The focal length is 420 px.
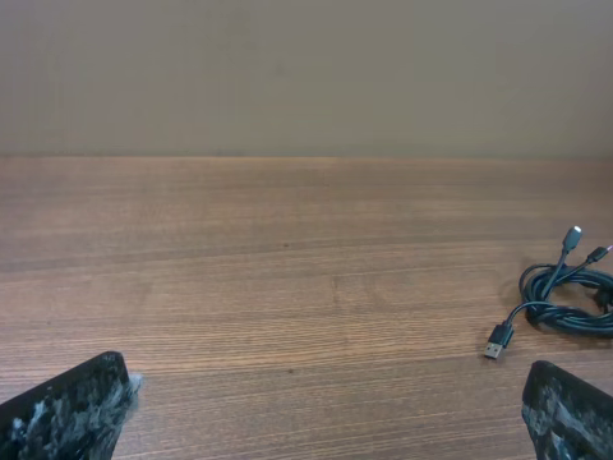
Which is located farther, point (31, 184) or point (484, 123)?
point (484, 123)

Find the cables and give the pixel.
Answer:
(581, 304)

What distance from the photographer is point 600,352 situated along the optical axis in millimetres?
322

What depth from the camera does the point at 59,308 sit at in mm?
350

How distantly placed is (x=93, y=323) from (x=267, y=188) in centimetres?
26.7

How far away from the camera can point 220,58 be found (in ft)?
1.830

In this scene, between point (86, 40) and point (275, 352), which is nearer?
point (275, 352)

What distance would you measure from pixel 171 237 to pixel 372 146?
0.345 meters

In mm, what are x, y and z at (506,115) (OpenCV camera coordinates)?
(317, -181, 635)

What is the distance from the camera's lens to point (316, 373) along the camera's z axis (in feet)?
0.989

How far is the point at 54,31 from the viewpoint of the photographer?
524 mm

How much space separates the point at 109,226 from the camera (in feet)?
1.482

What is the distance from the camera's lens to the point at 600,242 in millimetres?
460

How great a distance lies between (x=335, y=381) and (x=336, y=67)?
43.7 cm

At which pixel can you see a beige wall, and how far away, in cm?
[332, 77], 58.2 cm

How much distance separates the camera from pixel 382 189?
548mm

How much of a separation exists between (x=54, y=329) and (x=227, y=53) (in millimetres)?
394

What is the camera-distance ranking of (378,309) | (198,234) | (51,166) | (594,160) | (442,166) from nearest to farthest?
(378,309) → (198,234) → (51,166) → (442,166) → (594,160)

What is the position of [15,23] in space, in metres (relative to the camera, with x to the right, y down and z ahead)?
(-0.348, -0.247, 0.516)
